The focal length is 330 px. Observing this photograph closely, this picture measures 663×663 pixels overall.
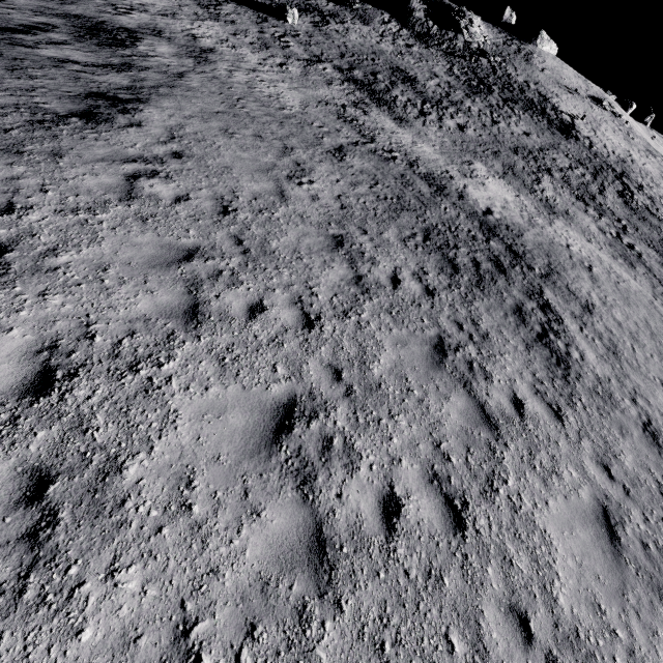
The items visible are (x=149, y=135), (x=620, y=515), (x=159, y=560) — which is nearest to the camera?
(x=159, y=560)

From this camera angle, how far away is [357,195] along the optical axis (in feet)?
39.3

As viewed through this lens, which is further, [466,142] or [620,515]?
[466,142]

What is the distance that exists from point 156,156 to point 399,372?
8.81 m

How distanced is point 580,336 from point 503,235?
5.57 meters

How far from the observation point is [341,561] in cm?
391

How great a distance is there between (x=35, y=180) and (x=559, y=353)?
1313 cm

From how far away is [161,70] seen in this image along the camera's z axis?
46.1 feet

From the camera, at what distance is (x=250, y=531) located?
3809mm

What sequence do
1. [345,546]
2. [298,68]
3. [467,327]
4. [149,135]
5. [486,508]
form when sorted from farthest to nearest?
[298,68] > [149,135] > [467,327] > [486,508] > [345,546]

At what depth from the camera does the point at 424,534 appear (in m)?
4.49

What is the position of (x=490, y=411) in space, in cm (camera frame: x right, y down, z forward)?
(316, 160, 660)

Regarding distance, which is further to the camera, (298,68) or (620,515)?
(298,68)

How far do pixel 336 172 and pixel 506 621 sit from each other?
13095 millimetres

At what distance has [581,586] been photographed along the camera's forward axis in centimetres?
473

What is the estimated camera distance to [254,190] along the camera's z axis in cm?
973

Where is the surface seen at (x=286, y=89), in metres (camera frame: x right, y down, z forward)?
(-2.50, -13.43, 18.41)

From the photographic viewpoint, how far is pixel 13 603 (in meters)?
2.84

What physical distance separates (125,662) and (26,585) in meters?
1.11

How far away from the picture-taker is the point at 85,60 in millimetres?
12297

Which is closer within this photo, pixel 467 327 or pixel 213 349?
pixel 213 349

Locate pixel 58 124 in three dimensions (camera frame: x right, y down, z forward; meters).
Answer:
(-7.07, -5.35, 8.59)

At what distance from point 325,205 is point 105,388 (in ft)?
27.4
